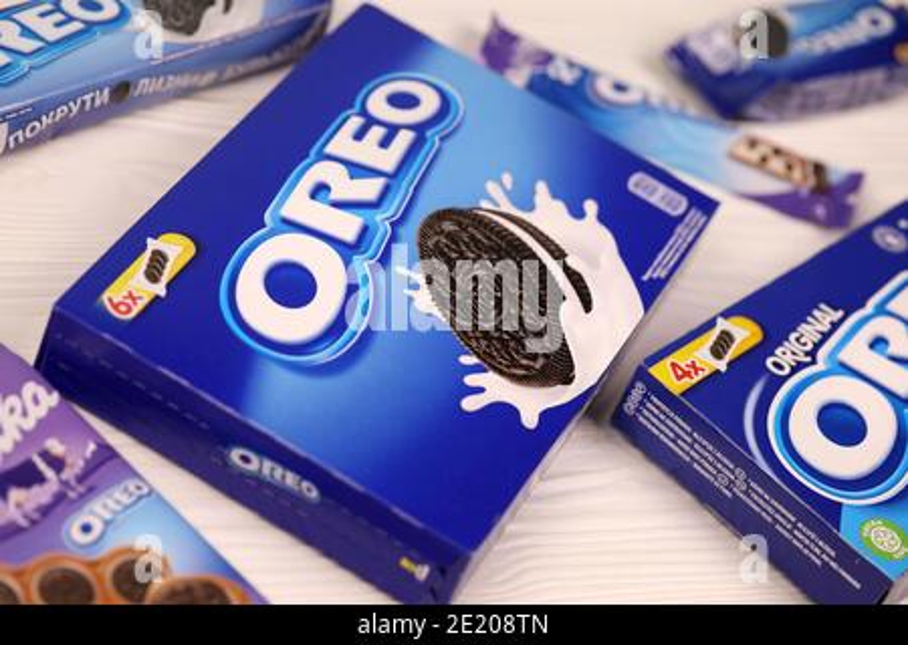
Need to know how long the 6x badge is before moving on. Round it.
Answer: About 0.03 metres
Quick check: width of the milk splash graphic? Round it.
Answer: About 0.08 metres
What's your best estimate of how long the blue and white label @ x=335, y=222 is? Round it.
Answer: About 0.11 metres
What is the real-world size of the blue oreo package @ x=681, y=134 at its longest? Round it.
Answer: About 0.16 metres
